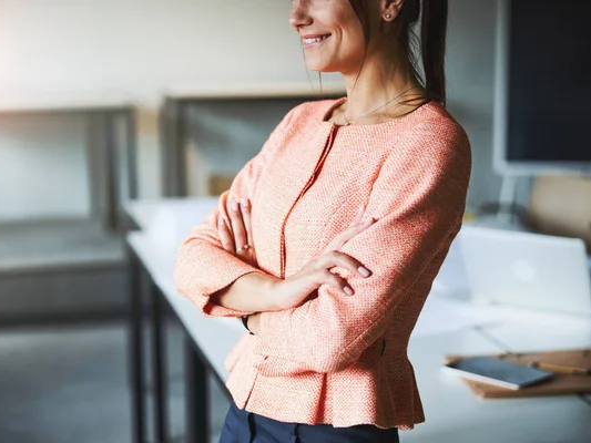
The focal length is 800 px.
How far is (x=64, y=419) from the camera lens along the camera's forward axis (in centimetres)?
283

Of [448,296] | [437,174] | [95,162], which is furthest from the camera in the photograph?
[95,162]

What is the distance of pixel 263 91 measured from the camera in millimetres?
4123

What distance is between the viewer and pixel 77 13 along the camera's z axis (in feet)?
14.4

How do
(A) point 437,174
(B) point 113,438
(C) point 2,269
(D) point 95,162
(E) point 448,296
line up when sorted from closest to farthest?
1. (A) point 437,174
2. (E) point 448,296
3. (B) point 113,438
4. (C) point 2,269
5. (D) point 95,162

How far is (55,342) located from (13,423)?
0.94 meters

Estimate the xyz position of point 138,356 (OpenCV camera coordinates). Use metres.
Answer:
(-0.54, 0.46, 2.72)

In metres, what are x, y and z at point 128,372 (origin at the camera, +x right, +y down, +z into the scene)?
(-0.70, 0.63, 3.32)

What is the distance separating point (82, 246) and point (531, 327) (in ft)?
9.40

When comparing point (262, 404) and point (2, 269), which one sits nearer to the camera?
point (262, 404)

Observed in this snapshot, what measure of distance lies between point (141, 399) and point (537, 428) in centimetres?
166

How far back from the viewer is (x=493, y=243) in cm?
172

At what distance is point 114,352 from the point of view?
3584 millimetres

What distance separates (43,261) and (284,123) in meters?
2.98

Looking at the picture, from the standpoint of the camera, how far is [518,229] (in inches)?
113

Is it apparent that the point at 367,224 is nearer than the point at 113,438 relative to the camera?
Yes

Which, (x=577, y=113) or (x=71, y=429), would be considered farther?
(x=577, y=113)

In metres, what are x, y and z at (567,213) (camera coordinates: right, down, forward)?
(1.10, -0.03, 3.26)

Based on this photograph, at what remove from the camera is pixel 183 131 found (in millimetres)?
4320

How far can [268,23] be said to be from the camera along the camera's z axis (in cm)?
471

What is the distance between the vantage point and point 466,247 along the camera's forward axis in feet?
5.86

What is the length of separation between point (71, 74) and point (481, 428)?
3777mm

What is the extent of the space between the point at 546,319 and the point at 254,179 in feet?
2.74
